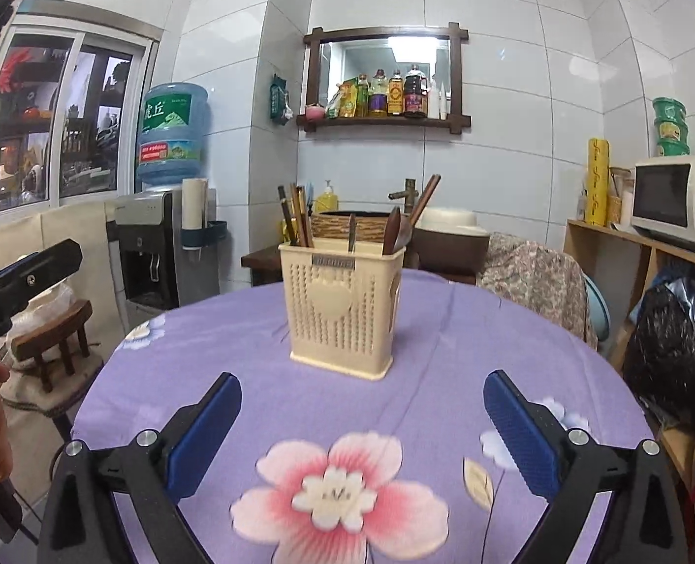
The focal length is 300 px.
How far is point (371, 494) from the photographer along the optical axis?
19.6cm

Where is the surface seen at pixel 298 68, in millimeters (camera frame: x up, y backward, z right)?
(1013, -1163, -247)

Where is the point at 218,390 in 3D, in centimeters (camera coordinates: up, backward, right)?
(-3.6, -9.2, -4.4)

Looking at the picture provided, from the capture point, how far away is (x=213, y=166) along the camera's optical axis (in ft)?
3.415

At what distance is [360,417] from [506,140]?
1.273 m

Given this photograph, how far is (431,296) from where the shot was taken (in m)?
0.623

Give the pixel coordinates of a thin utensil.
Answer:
(351, 232)

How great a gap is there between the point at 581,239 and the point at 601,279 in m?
0.206

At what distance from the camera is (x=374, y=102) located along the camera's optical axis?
110.2cm

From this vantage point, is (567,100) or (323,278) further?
(567,100)

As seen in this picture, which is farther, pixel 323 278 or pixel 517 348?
pixel 517 348

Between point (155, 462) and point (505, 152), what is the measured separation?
4.590 feet

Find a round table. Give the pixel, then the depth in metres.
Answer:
(534, 363), 0.366 metres

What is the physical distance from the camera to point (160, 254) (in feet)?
2.877

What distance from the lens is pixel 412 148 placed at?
120.2 cm

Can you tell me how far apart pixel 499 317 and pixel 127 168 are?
1.375 m

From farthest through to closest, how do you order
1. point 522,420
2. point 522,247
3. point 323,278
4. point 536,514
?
point 522,247
point 323,278
point 536,514
point 522,420

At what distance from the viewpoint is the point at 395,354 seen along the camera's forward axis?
0.415m

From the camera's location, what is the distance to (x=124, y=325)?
0.994 metres

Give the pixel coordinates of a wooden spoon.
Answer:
(393, 229)
